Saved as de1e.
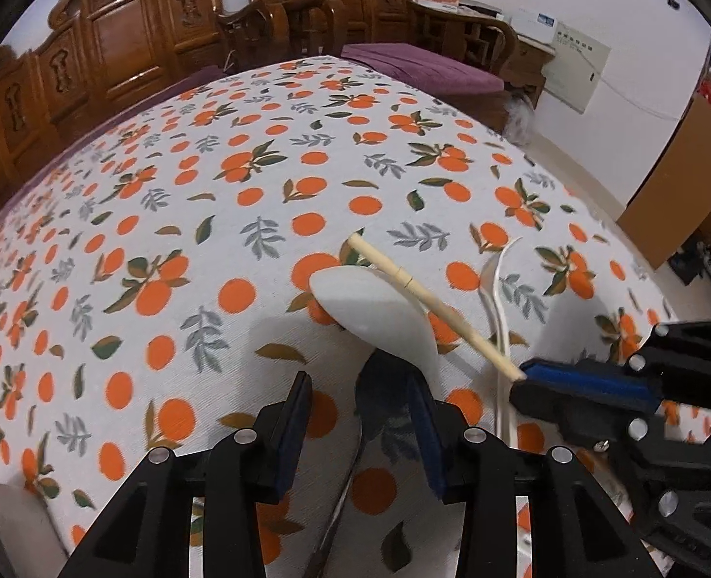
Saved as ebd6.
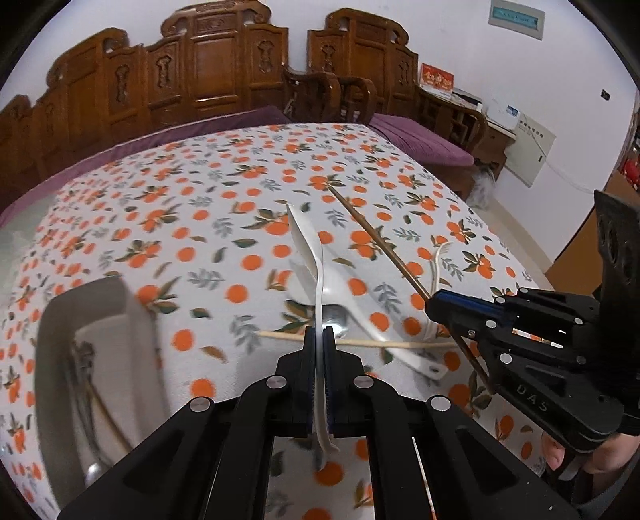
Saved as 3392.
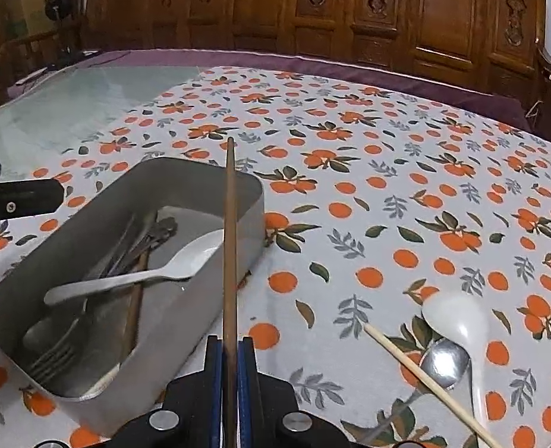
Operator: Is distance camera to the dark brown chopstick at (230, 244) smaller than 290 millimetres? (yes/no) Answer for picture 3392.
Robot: yes
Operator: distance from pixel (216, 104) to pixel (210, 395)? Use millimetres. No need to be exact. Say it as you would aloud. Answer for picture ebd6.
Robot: one thousand one hundred seventy-five millimetres
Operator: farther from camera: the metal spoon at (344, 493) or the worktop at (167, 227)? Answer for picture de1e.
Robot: the worktop
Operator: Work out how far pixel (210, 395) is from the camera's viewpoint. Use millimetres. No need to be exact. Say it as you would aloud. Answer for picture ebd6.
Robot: one hundred fifty-four millimetres
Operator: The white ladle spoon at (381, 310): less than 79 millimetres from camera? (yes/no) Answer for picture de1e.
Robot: no
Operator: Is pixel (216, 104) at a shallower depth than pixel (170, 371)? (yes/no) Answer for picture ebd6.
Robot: no
